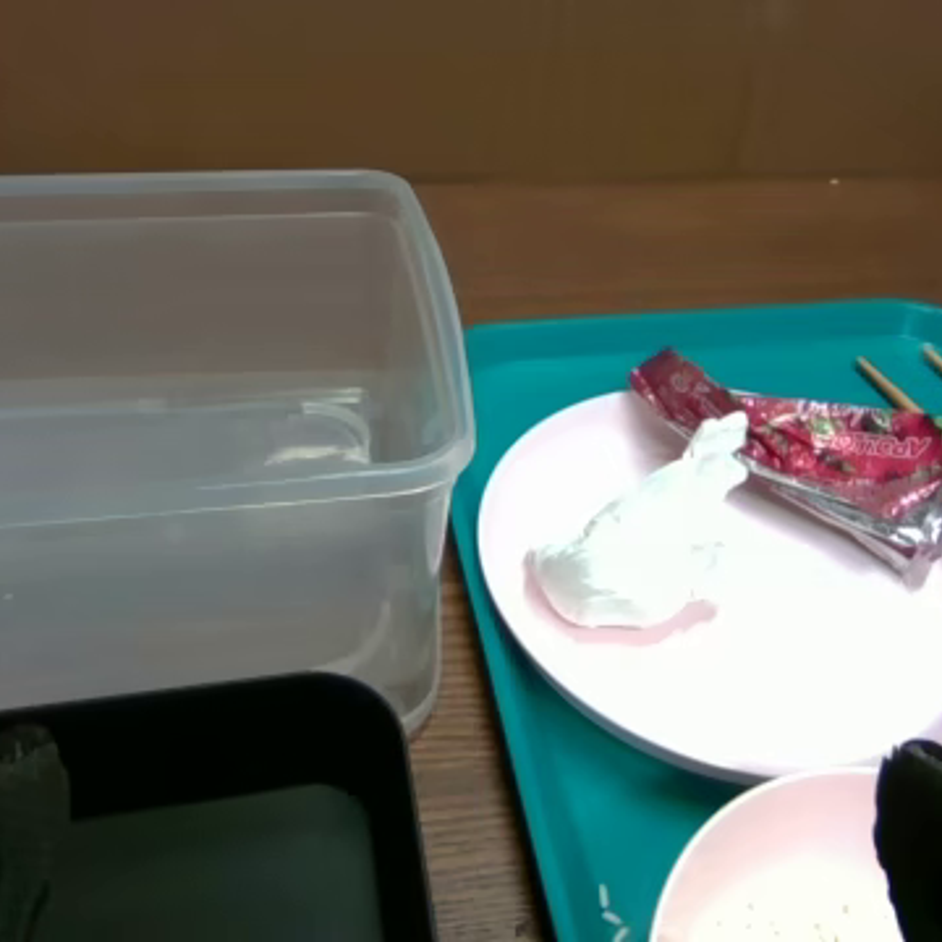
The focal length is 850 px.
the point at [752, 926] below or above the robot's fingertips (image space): Below.
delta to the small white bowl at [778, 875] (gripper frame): Right by 7.2 cm; down by 10.0 cm; forward by 6.6 cm.
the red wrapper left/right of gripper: Right.
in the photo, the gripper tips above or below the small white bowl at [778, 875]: Above.
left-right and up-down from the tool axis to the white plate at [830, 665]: Right by 11.7 cm; down by 10.7 cm.
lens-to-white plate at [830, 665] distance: 27.8 cm.
